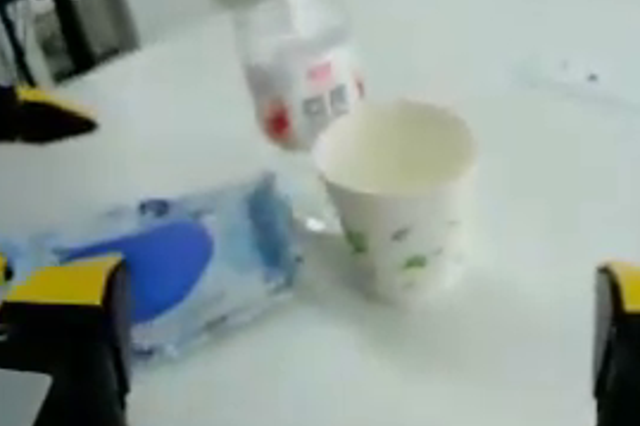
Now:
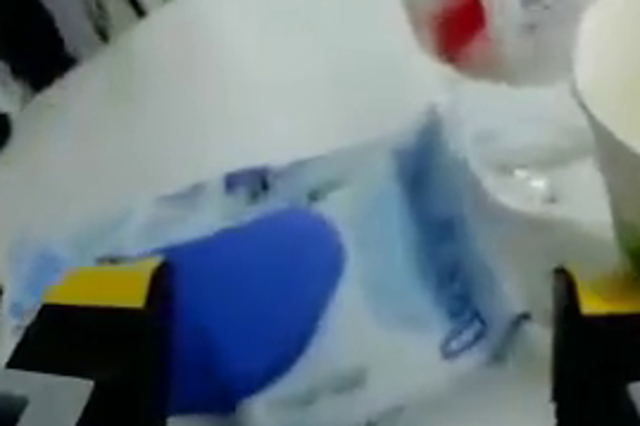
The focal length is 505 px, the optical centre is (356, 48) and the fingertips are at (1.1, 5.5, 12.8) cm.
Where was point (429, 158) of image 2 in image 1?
[263, 196]
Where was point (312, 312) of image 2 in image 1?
[195, 274]
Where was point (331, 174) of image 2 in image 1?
[206, 204]
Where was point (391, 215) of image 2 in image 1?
[241, 227]
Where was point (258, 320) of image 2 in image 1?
[163, 277]
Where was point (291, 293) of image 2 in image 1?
[182, 265]
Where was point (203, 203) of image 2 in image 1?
[125, 218]
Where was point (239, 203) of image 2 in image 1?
[149, 218]
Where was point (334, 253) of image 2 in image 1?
[208, 245]
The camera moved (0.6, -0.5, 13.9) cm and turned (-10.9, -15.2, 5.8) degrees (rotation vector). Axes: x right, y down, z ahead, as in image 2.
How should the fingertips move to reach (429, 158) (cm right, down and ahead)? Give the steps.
In image 1: (263, 196)
Lens distortion: too large to triangulate
Depth: about 16.6 cm
Right of the camera = (x - centre x) * depth / focal length = (429 - 356) * 16.6 / 505 = 2.4 cm
Down from the camera = (y - centre y) * depth / focal length = (158 - 48) * 16.6 / 505 = 3.6 cm
From the fingertips = (right, down, depth) - fingertips = (2.4, 3.6, 16.6) - (1.1, 5.5, 12.8) = (1.3, -1.9, 3.8) cm
Between the fingers? no
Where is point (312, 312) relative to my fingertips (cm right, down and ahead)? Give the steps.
In image 1: (195, 274)
Lens distortion: too large to triangulate
Depth: about 13.8 cm
Right of the camera: about -1.3 cm
Down from the camera: about 8.0 cm
From the fingertips = (right, down, depth) - fingertips = (-1.3, 8.0, 13.8) - (1.1, 5.5, 12.8) = (-2.4, 2.5, 1.0) cm
Between the fingers? no
